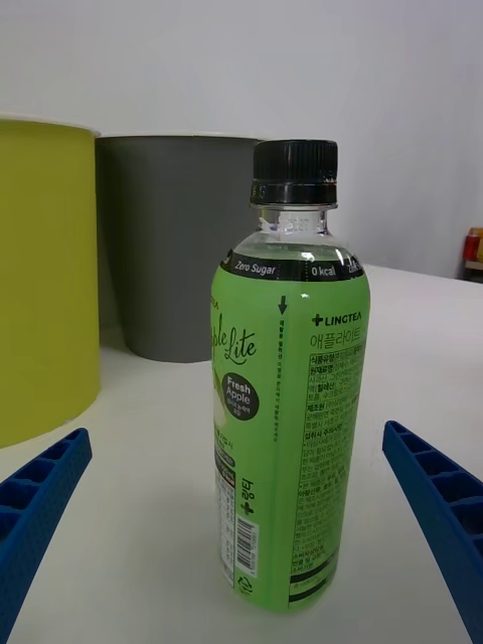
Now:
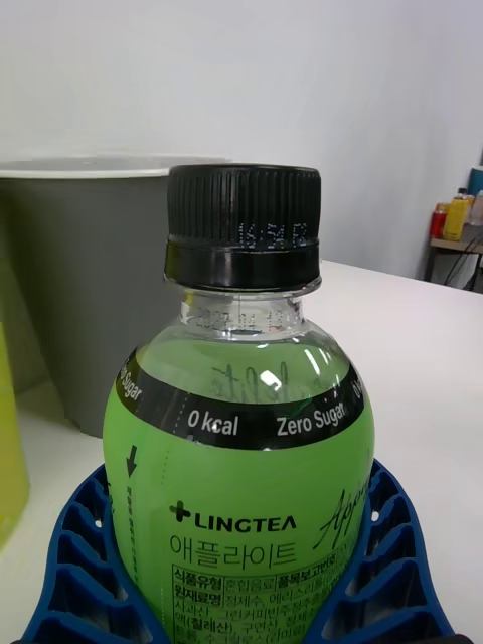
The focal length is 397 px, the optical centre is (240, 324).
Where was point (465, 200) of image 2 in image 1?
out of view
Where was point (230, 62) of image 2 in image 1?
[272, 83]
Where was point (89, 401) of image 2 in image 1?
[149, 325]
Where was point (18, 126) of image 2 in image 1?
[109, 120]
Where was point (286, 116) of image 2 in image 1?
[319, 130]
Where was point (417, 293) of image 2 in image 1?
[437, 286]
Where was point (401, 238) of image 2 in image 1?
[433, 256]
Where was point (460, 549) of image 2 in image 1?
[444, 432]
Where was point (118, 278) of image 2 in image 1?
[181, 216]
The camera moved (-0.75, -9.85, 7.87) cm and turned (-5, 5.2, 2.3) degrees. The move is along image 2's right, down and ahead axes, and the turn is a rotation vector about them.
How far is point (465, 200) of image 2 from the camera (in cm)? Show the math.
Same point in image 1: out of view, so can't triangulate
Estimated depth ≈ 163.8 cm
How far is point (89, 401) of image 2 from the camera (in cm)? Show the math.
Same point in image 1: (149, 325)
Lens distortion: small
Corrected for the turn = (149, 325) rotated by (5, -5.2, -2.3) degrees = (109, 294)
Parallax in y = 294 − 401 = -107 px
Pixels from centre = 294 − 324 = -30 px
Depth = (focal length × move down − pixels from centre × move ahead) / parallax = (397 × (-9.85) − (-30) × 7.87) / (-107) = (-3910.45 − (-236.1)) / (-107) = -3674.35 / (-107) = 34.3 cm
